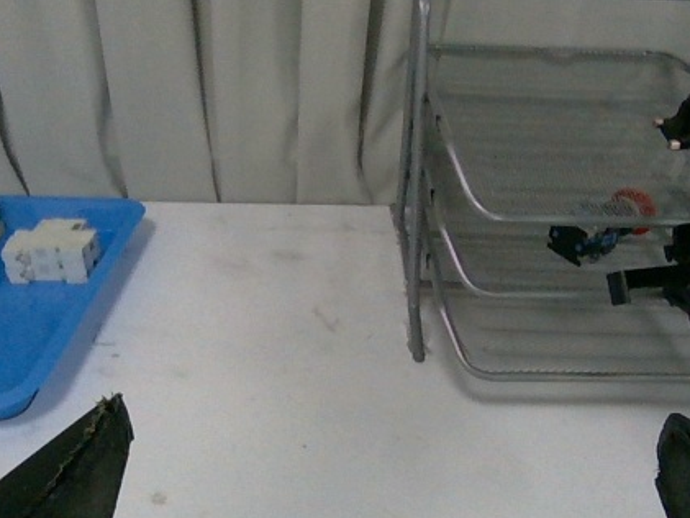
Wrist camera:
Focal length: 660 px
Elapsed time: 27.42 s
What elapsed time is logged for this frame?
27.42 s

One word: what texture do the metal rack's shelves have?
Mesh

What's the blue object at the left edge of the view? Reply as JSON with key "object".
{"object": "tray"}

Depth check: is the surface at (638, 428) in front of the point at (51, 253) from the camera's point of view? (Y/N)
Y

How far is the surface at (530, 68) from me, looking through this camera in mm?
Looks like 654 mm.

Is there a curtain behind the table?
Yes, a pale curtain hangs along the back.

